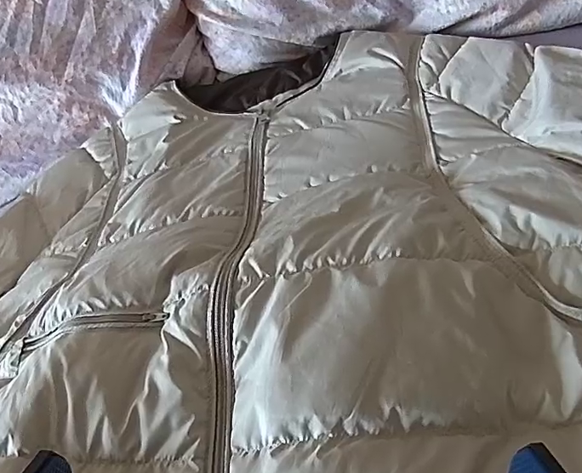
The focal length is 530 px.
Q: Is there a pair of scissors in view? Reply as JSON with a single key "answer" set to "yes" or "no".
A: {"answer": "no"}
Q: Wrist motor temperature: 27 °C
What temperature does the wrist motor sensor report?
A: 27 °C
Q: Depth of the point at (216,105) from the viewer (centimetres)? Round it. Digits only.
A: 52
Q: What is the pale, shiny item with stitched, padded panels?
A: It is a quilted puffer jacket.
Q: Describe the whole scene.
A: A cream quilted jacket with a long front zip and a zipped pocket is laid out flat. Behind it is rumpled, pale pinkish fabric with a small mottled pattern. Dark tips with blue parts, likely the gripper's, show at the bottom corners.
